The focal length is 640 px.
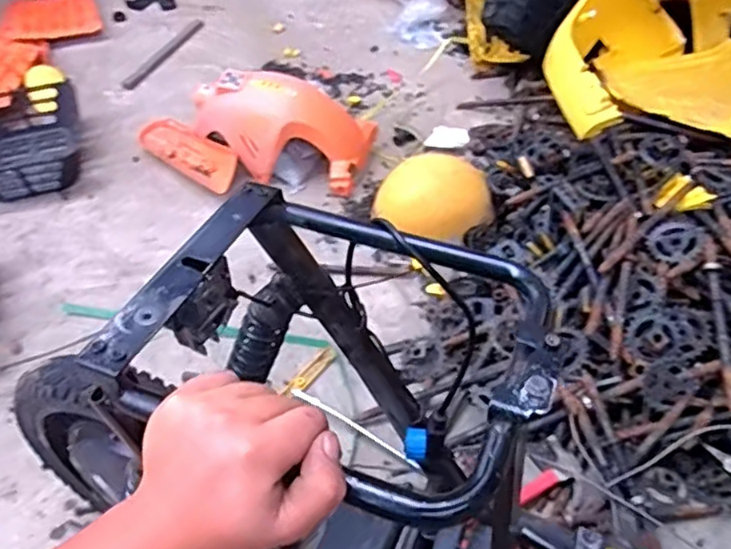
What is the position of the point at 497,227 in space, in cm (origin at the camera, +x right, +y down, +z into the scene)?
(30.1, -10.6, 144.9)

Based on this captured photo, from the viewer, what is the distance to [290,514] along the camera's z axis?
0.337 m

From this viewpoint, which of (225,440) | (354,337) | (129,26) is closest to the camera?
(225,440)

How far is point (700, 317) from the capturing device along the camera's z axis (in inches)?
43.75

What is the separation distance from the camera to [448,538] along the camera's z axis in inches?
25.65

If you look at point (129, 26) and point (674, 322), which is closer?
point (674, 322)

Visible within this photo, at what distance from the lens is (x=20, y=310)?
1360 mm

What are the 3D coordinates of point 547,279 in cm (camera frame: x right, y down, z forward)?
(35.2, 1.0, 123.3)

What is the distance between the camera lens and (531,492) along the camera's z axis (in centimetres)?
101.7

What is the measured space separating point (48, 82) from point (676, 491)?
1.794m

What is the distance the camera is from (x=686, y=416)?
104.2 centimetres

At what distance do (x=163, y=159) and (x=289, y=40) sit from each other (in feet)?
2.399

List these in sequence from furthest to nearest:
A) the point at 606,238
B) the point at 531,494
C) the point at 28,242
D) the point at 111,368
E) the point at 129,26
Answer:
the point at 129,26 > the point at 28,242 > the point at 606,238 > the point at 531,494 > the point at 111,368

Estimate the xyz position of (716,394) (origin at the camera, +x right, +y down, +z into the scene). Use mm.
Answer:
(582, 199, 1058)

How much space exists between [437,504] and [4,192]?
1551 millimetres

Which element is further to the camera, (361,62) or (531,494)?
(361,62)

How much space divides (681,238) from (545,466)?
0.483m

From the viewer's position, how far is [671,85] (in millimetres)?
1516

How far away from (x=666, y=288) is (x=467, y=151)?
2.325ft

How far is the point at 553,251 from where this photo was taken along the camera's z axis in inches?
49.07

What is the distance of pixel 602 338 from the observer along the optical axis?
110.9cm

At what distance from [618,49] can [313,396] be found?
1.140m
